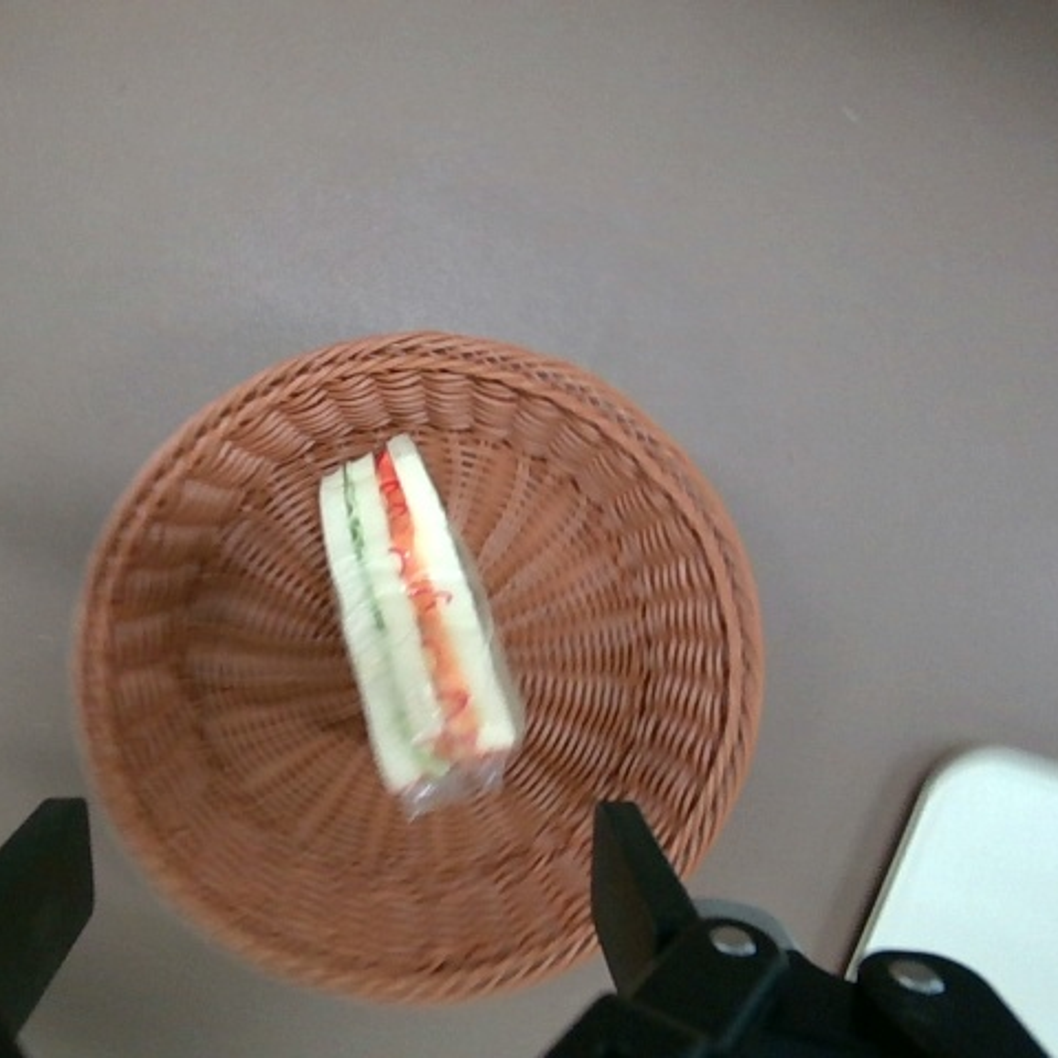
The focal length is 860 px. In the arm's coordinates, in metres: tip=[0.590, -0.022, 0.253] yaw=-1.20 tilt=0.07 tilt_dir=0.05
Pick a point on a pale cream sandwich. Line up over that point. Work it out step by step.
Pale cream sandwich: at (411, 622)
Spot straight below the gripper: (366, 646)
Error right in the image ~ 0.016 m
Error up in the image ~ 0.009 m
Image right, in the arm's axes = (cos(yaw), sin(yaw)) = (cos(-1.20), sin(-1.20)) = (0.362, -0.932)
Image up, in the arm's axes = (-sin(yaw), cos(yaw)) = (0.932, 0.362)
Move = error right * image right + error up * image up = 0.016 * (0.362, -0.932) + 0.009 * (0.932, 0.362) = (0.014, -0.012) m
Goal = tip + move = (0.590, -0.022) + (0.014, -0.012) = (0.604, -0.034) m
Length of the move = sqrt(0.014**2 + (-0.012)**2) = 0.018 m
Lined up to begin with (within 0.02 m)? 0.018 < 0.02, so yes
